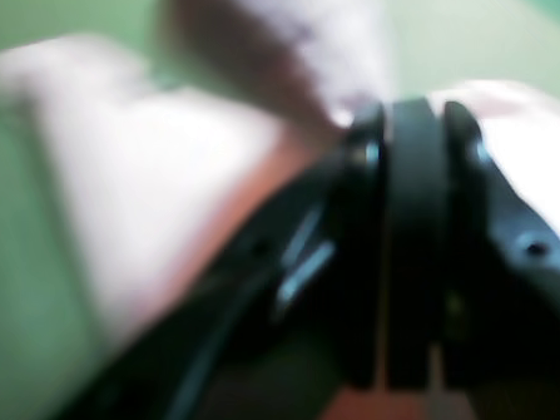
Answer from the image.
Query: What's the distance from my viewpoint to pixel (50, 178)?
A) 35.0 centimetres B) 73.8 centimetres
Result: A)
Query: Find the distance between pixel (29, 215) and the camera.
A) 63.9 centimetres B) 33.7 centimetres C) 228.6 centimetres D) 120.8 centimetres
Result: B)
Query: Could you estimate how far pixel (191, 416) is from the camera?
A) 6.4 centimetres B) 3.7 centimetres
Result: A)
